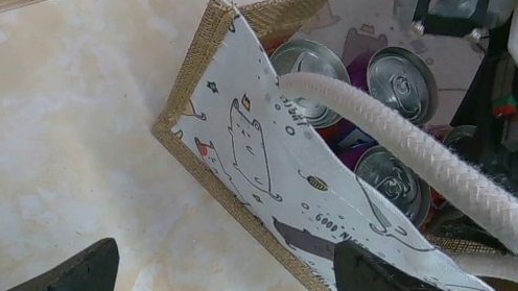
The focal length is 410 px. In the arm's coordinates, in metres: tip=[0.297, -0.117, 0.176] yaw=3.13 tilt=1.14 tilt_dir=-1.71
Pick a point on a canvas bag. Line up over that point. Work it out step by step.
Canvas bag: pixel (231, 28)
Spot straight below the gripper: (170, 276)
Gap right in the image ≈ 0.004 m
Gap up in the image ≈ 0.099 m
Image right, in the arm's axes = (cos(yaw), sin(yaw)) = (cos(3.13), sin(3.13)) = (-1.000, 0.012)
Image up, in the arm's axes = (-sin(yaw), cos(yaw)) = (-0.012, -1.000)
Move = gap right × image right + gap up × image up = 0.004 × (-1.000, 0.012) + 0.099 × (-0.012, -1.000) = (-0.005, -0.099) m
Target = tip + move = (0.297, -0.117) + (-0.005, -0.099) = (0.292, -0.216) m
Distance to move = √((-0.005)² + (-0.099)²) = 0.099 m
Lined up before the move (within 0.02 m)? 0.099 ≥ 0.02, so no
